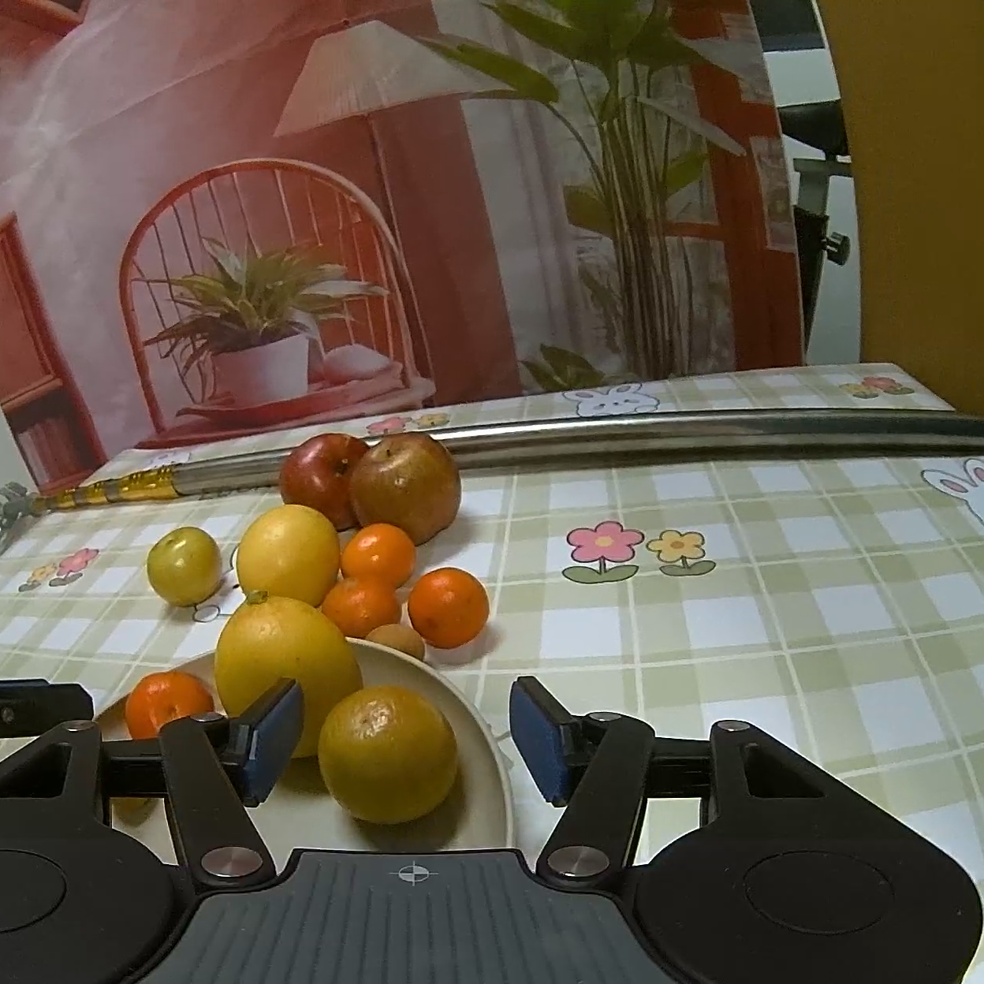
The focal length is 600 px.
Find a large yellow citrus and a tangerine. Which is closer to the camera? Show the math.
Large yellow citrus: at (387, 749), depth: about 17.3 cm
Tangerine: at (449, 606), depth: about 25.3 cm
Depths: 17.3 < 25.3
Closer to the camera: large yellow citrus
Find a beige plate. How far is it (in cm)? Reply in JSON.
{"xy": [300, 813], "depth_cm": 20.0}
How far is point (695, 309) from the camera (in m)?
0.610
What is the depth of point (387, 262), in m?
0.653
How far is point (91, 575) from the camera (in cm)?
41.4
